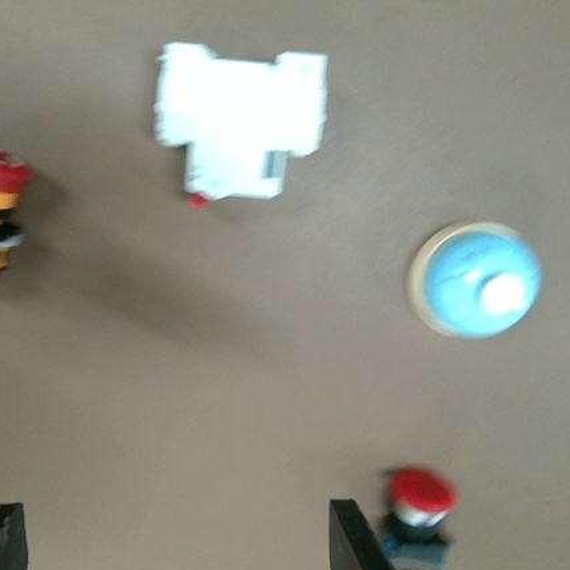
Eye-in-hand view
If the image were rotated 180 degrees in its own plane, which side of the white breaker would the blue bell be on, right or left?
left

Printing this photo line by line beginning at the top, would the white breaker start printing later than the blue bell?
no

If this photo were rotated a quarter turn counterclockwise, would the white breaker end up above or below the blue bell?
below

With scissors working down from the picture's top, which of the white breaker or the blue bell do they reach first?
the white breaker

